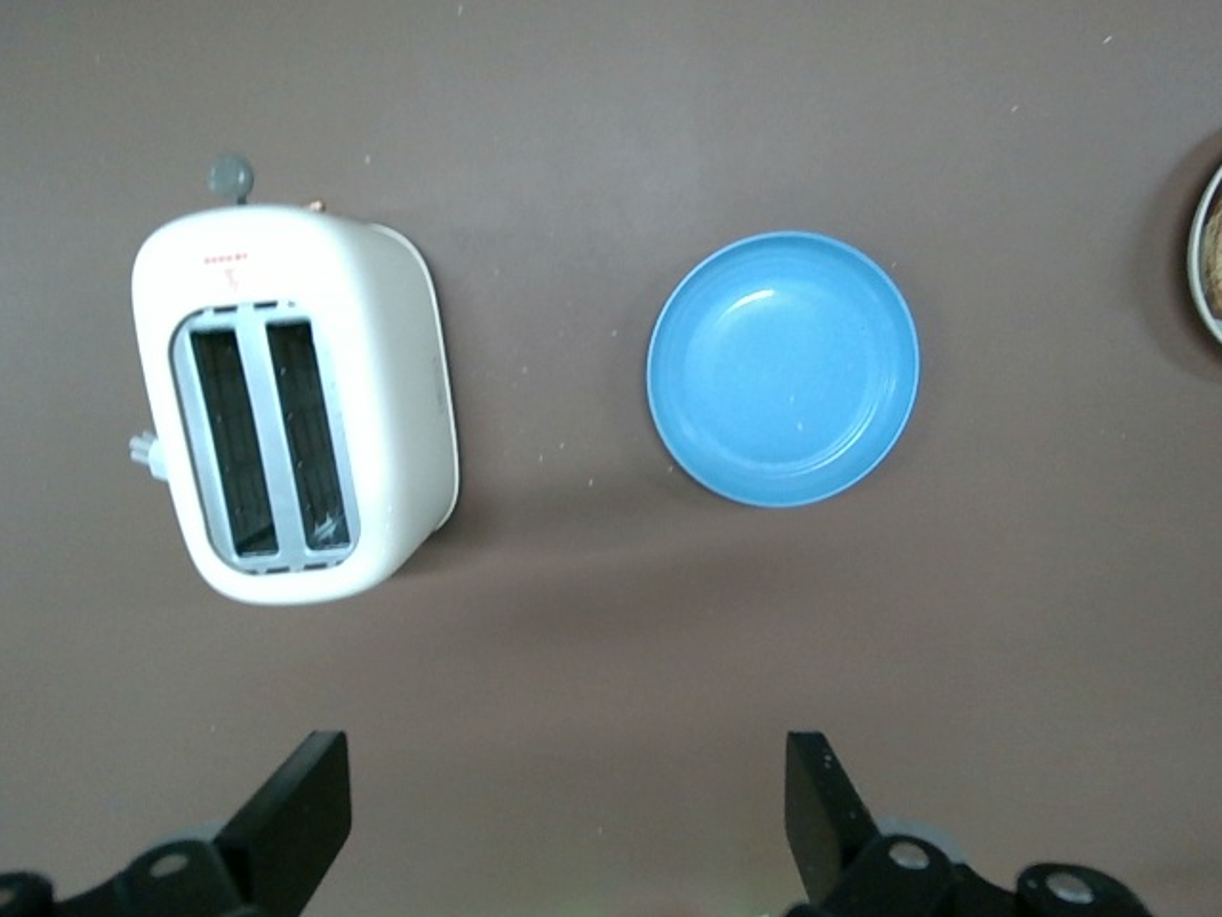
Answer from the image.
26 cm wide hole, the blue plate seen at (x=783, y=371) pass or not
yes
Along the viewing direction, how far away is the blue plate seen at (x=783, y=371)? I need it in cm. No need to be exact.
55 cm
